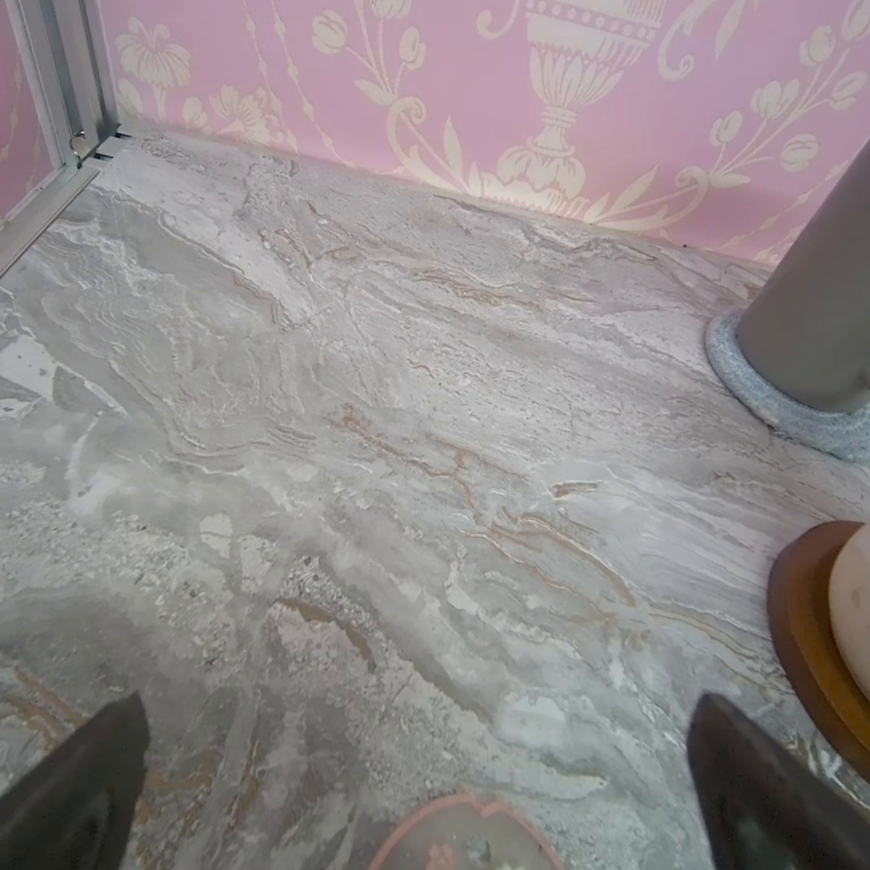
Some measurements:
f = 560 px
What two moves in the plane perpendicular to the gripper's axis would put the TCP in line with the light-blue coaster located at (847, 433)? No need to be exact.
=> Right by 23 cm and down by 6 cm.
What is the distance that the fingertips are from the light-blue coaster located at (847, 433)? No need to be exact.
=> About 31 cm.
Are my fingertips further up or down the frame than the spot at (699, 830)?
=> Up.
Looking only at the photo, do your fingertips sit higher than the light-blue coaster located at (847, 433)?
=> No.
